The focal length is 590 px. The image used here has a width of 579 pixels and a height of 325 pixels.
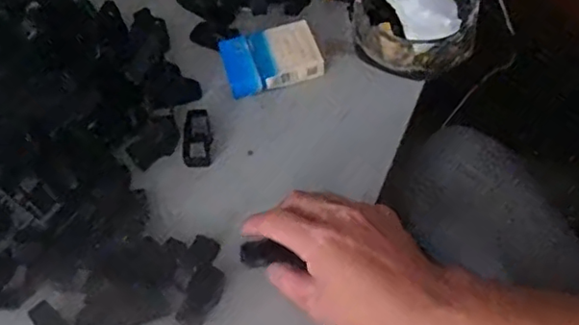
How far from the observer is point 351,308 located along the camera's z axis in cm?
38.1

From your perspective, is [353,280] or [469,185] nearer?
[353,280]

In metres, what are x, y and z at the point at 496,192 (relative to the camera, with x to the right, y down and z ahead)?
(0.186, 0.027, 0.527)

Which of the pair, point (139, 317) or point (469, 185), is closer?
point (139, 317)

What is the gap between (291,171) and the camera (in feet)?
1.697

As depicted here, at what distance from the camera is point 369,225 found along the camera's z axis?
0.393m

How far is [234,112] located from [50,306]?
0.738 ft

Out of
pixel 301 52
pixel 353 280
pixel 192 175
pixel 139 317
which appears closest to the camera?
pixel 353 280

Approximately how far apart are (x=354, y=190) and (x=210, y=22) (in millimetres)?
236

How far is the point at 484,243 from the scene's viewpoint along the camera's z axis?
515mm

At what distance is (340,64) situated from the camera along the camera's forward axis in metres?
0.557

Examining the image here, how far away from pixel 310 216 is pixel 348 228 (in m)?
0.030

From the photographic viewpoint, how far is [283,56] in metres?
0.555

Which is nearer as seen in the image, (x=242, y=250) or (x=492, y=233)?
(x=242, y=250)

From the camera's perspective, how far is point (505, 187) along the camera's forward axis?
1.740ft

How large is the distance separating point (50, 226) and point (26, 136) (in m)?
0.074

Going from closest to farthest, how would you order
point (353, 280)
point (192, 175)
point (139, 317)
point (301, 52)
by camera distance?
1. point (353, 280)
2. point (139, 317)
3. point (192, 175)
4. point (301, 52)

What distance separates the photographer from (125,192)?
0.478 meters

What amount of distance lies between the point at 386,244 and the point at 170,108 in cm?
25.0

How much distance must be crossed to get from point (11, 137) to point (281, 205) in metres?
0.217

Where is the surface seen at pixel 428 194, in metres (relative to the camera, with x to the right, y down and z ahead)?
(0.128, 0.030, 0.540)

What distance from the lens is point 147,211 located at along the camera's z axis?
472 millimetres

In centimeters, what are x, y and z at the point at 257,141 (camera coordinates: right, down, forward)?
(-2.9, -1.8, 52.5)
